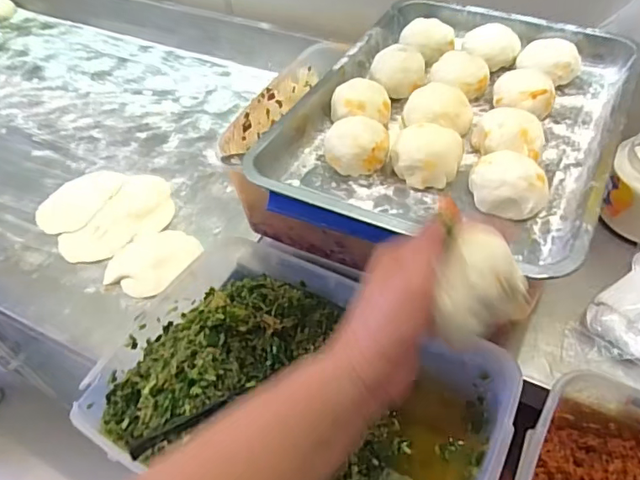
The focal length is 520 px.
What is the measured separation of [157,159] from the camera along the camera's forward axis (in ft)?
3.210

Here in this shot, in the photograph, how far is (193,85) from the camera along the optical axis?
3.764 ft

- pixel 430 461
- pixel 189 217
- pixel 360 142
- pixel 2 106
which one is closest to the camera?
pixel 360 142

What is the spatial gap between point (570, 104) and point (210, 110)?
0.707 m

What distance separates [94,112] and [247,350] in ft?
2.408

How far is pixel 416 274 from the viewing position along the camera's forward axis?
0.285 metres

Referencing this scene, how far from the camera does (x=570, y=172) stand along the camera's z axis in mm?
544

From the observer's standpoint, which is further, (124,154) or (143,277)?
(124,154)

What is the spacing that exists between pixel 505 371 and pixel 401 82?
0.371 meters

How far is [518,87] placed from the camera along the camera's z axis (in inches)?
23.50

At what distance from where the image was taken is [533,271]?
409 mm

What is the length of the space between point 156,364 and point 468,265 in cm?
42.9

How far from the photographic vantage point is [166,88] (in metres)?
1.145

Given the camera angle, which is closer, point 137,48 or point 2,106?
point 2,106

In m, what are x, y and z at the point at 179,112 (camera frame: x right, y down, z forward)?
(-0.287, -0.262, 1.079)

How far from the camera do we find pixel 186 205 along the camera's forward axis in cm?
88.2

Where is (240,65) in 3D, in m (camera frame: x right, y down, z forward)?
(-0.180, -0.398, 1.199)

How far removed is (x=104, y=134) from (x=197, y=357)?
0.641 meters

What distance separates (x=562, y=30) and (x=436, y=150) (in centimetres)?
32.0

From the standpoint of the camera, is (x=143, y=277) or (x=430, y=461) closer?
(x=430, y=461)

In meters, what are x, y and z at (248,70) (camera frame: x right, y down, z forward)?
(-0.160, -0.384, 1.183)

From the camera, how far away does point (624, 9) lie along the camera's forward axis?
0.675 metres

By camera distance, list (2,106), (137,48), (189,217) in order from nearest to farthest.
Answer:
(189,217), (2,106), (137,48)
